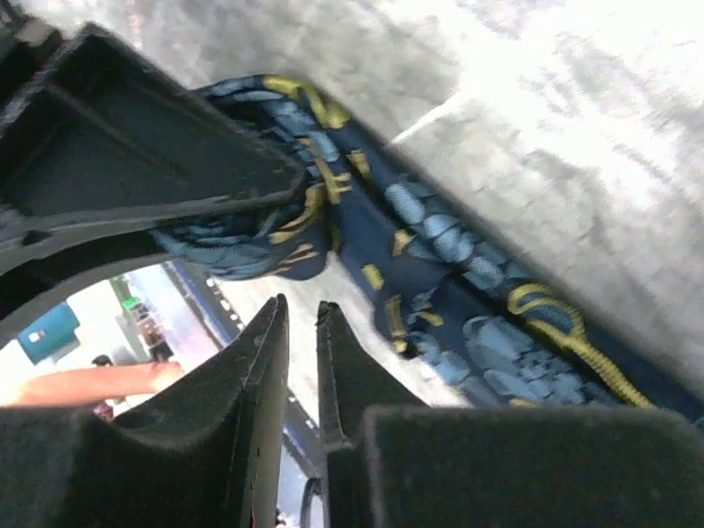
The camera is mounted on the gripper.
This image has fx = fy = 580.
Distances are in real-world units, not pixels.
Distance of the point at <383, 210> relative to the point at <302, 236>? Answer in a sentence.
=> In the real scene, the point at <302, 236> and the point at <383, 210> are separated by 32 mm, point to point.
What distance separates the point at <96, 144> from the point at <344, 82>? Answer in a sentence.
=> Between the point at <96, 144> and the point at <344, 82>, the distance is 79 mm.
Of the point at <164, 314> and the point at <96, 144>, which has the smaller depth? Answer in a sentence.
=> Between the point at <164, 314> and the point at <96, 144>, the lens is nearest to the point at <96, 144>.
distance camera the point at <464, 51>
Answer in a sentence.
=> The point at <464, 51> appears at a camera distance of 116 mm.
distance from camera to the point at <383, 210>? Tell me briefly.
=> The point at <383, 210> sits 156 mm from the camera.
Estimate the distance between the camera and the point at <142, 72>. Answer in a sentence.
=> Looking through the camera, the point at <142, 72> is about 175 mm away.
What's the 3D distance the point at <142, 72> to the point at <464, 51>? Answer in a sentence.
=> The real-world distance between the point at <142, 72> and the point at <464, 51> is approximately 108 mm.
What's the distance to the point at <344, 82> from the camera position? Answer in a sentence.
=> From where the picture was taken, the point at <344, 82> is about 155 mm away.
